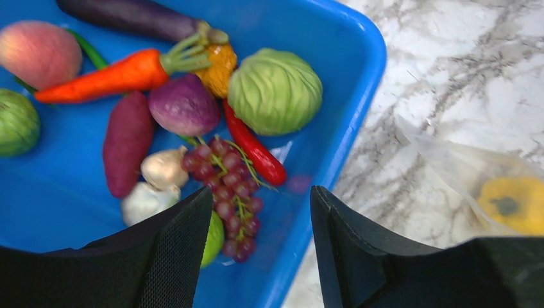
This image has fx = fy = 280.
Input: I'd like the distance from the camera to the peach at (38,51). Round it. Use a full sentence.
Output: The range from the camera to the peach at (38,51) is 28 cm.
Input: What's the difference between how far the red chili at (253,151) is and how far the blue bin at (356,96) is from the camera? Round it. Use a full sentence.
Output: Behind the blue bin at (356,96), at a greater camera distance, sits the red chili at (253,151), by 8 cm.
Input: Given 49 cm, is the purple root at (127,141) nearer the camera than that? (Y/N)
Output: Y
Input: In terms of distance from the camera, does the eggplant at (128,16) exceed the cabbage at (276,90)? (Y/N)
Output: Y
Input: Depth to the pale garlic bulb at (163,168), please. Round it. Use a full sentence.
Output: Measured from the camera, the pale garlic bulb at (163,168) is 29 cm away.
